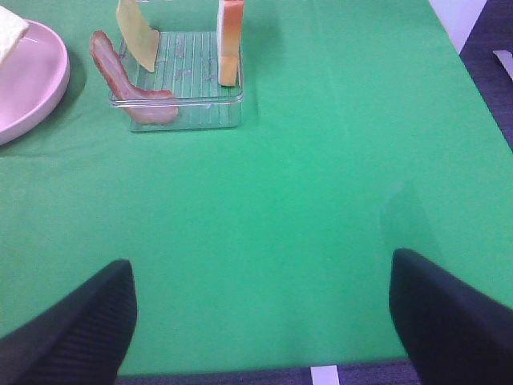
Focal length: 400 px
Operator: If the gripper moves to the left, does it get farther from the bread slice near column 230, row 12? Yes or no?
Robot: no
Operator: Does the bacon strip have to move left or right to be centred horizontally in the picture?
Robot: right
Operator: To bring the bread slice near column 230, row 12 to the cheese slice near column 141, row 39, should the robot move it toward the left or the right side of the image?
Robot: left
